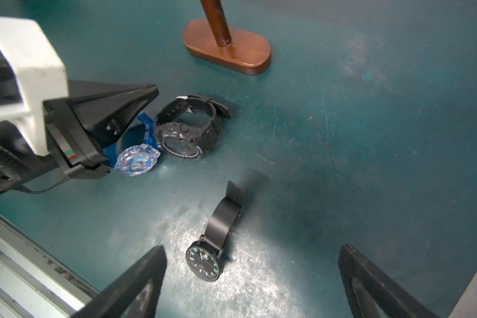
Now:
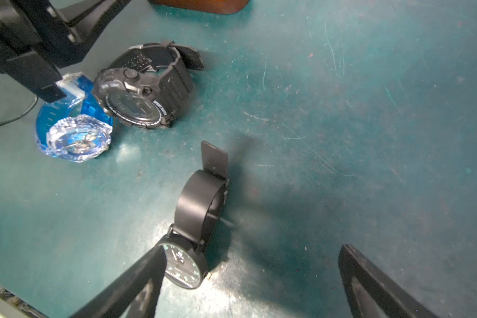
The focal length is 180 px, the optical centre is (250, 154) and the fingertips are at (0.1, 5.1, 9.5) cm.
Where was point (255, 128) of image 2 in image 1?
[264, 167]
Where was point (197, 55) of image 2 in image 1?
[228, 111]
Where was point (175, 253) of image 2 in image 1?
[202, 255]
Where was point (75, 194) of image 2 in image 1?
[124, 200]
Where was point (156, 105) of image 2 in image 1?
[196, 148]
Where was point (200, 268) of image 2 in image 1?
[219, 267]
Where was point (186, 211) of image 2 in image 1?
[214, 228]
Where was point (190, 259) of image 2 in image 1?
[213, 260]
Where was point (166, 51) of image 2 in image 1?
[204, 104]
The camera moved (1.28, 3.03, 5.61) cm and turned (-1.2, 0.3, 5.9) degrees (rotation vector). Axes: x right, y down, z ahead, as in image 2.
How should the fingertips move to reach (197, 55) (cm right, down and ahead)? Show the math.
Match in image 1: (228, 111)
Lens distortion: small
Without the rotation = (228, 111) rotated by (1.2, -0.3, -5.9) degrees = (222, 110)
Parallax in y = 110 − 55 = 55 px
Pixels from centre = 110 − 154 = -44 px
Depth = (focal length × move down − pixels from centre × move ahead) / parallax = (180 × 3.03 − (-44) × 5.61) / 55 = (545.4 − (-246.84)) / 55 = 792.24 / 55 = 14.4 cm
Right of the camera ≈ -4.2 cm
Down from the camera ≈ -7.4 cm
From the fingertips = (right, down, depth) − fingertips = (-4.2, -7.4, 14.4) − (0.1, 5.1, 9.5) = (-4.3, -12.5, 4.9) cm
Between the fingers? no
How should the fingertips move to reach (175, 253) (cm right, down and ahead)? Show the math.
Match in image 1: (202, 255)
Lens distortion: small
Without the rotation = (202, 255) rotated by (1.2, -0.3, -5.9) degrees = (212, 255)
Parallax in x = 212 − 175 = 37 px
Pixels from centre = 212 − 250 = -38 px
Depth = (focal length × move right − pixels from centre × move ahead) / parallax = (180 × 1.28 − (-38) × 5.61) / 37 = (230.4 − (-213.18)) / 37 = 443.58 / 37 = 12.0 cm
Right of the camera ≈ -5.0 cm
Down from the camera ≈ 6.2 cm
From the fingertips = (right, down, depth) − fingertips = (-5.0, 6.2, 12.0) − (0.1, 5.1, 9.5) = (-5.1, 1.1, 2.5) cm
Between the fingers? no
